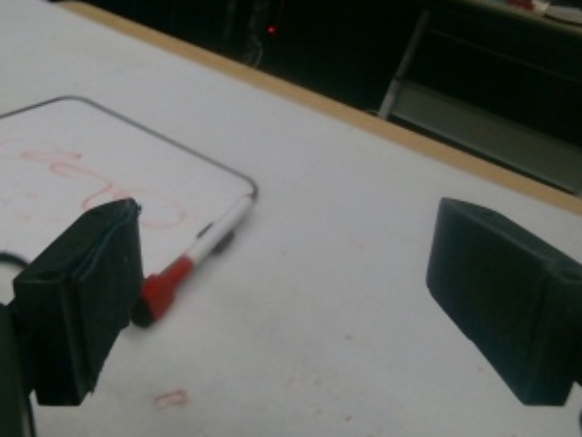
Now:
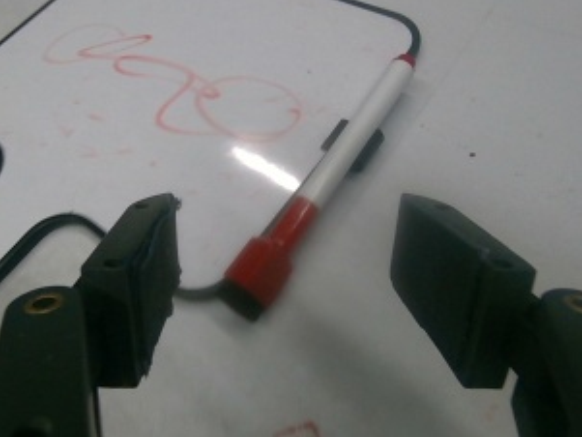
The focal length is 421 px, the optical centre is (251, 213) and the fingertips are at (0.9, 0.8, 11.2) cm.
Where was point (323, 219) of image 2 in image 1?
[195, 275]
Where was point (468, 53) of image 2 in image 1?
[283, 203]
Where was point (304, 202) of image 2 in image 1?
[187, 259]
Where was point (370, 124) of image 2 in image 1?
[227, 226]
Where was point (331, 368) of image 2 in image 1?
[196, 359]
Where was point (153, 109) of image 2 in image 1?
[80, 198]
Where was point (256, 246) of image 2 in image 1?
[154, 279]
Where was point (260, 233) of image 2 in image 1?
[158, 272]
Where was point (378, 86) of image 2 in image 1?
[232, 208]
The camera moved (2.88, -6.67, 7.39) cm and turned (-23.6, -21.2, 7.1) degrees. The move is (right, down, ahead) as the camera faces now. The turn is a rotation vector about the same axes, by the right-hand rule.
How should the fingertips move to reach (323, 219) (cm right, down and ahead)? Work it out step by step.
Same point in image 1: (195, 275)
Lens distortion: small
Corrected for the turn = (195, 275) rotated by (23.6, 21.2, -7.1) degrees = (353, 93)
Parallax in y = 93 − 219 = -126 px
Pixels from centre = 93 − 213 = -120 px
Depth = (focal length × move down − pixels from centre × move ahead) / parallax = (421 × (-6.67) − (-120) × 7.39) / (-126) = (-2808.07 − (-886.8)) / (-126) = -1921.27 / (-126) = 15.2 cm
Right of the camera = (x − centre x) × depth / focal length = (323 − 251) × 15.2 / 421 = 2.6 cm
Down from the camera = (y − centre y) × depth / focal length = (219 − 213) × 15.2 / 421 = 0.2 cm
From the fingertips = (right, down, depth) − fingertips = (2.6, 0.2, 15.2) − (0.9, 0.8, 11.2) = (1.7, -0.6, 4.0) cm
Between the fingers? no
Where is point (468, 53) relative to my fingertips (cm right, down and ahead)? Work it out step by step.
Same point in image 1: (283, 203)
Lens distortion: small
Corrected for the turn = (283, 203) rotated by (23.6, 21.2, -7.1) degrees = (454, -13)
Parallax in y = -13 − 53 = -66 px
Pixels from centre = -13 − 213 = -226 px
Depth = (focal length × move down − pixels from centre × move ahead) / parallax = (421 × (-6.67) − (-226) × 7.39) / (-66) = (-2808.07 − (-1670.14)) / (-66) = -1137.93 / (-66) = 17.2 cm
Right of the camera = (x − centre x) × depth / focal length = (468 − 251) × 17.2 / 421 = 8.9 cm
Down from the camera = (y − centre y) × depth / focal length = (53 − 213) × 17.2 / 421 = -6.5 cm
From the fingertips = (right, down, depth) − fingertips = (8.9, -6.5, 17.2) − (0.9, 0.8, 11.2) = (8.0, -7.3, 6.0) cm
Between the fingers? no
